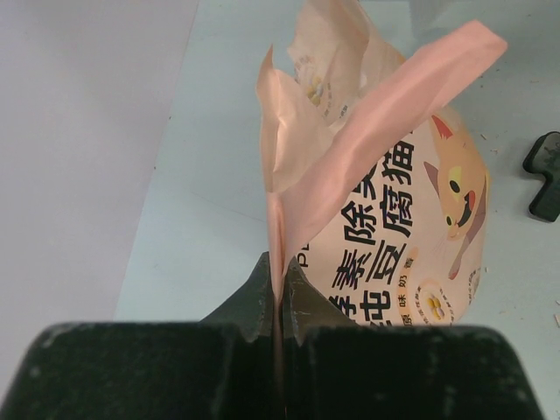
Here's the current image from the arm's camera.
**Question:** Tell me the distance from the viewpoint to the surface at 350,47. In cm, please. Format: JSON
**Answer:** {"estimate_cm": 21.4}

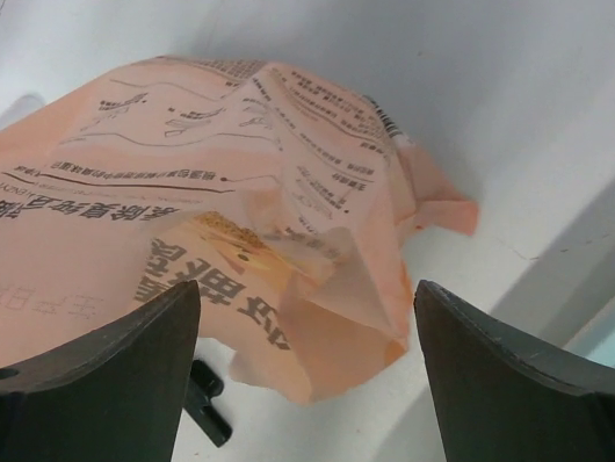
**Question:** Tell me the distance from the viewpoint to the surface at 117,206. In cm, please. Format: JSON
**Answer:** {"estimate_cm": 17.6}

